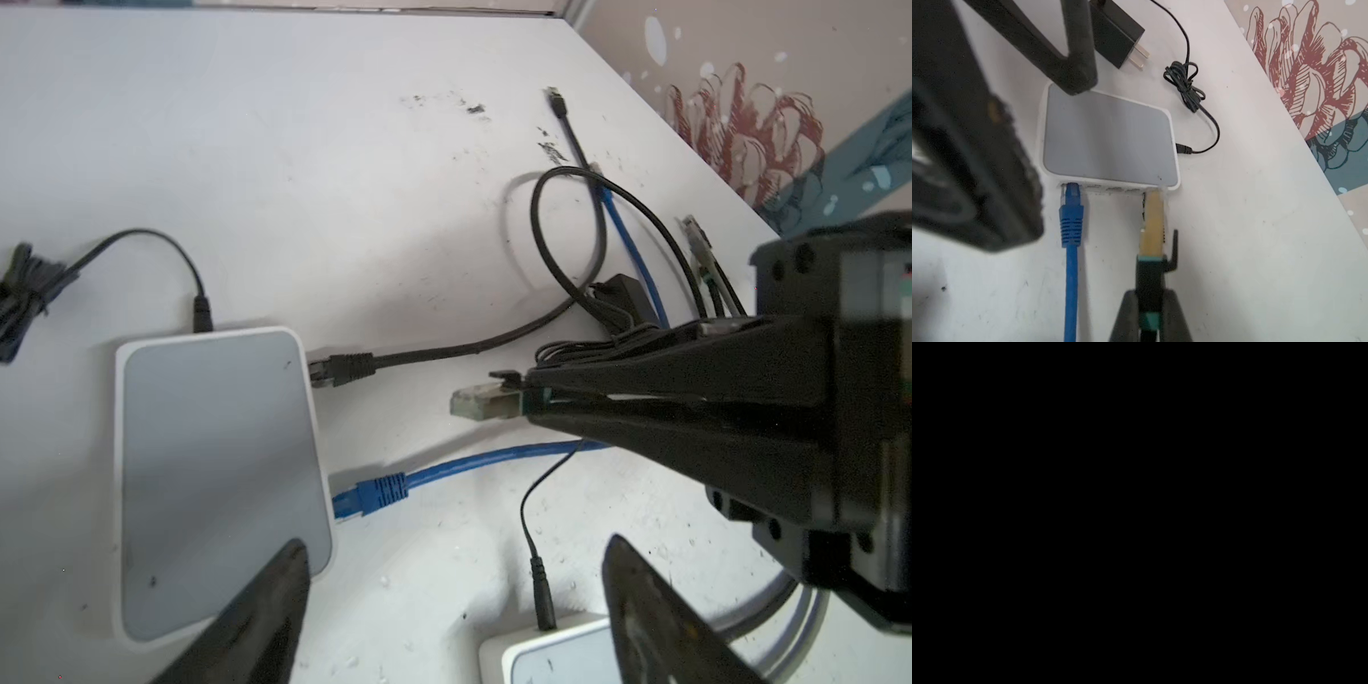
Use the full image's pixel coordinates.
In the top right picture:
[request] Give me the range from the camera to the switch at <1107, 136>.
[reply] I'd estimate 19.3 centimeters.
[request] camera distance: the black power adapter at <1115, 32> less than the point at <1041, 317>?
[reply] No
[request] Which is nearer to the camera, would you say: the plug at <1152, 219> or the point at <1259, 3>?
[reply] Looks like the plug at <1152, 219>.
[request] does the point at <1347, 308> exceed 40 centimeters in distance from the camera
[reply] No
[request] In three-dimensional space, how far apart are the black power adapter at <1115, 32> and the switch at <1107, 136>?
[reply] Close to 9.3 centimeters.
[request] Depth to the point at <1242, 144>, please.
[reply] It's about 30.5 centimeters away.
